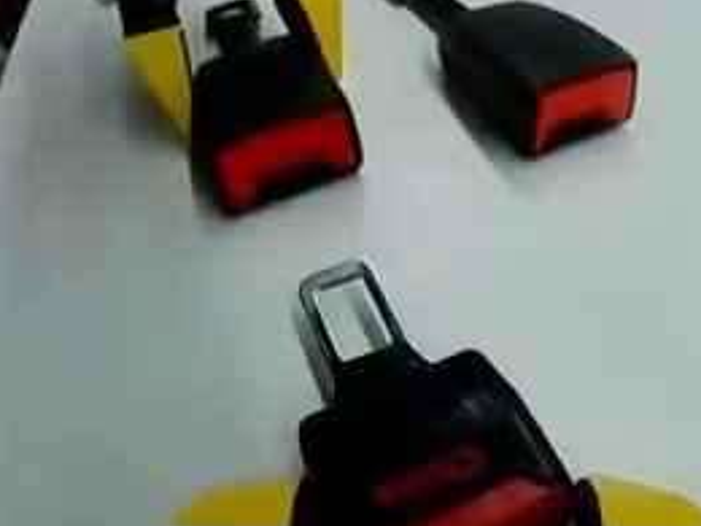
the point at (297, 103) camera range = 17 cm
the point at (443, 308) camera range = 15 cm
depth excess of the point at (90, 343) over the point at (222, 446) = 2 cm
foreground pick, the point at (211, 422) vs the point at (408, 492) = the point at (408, 492)
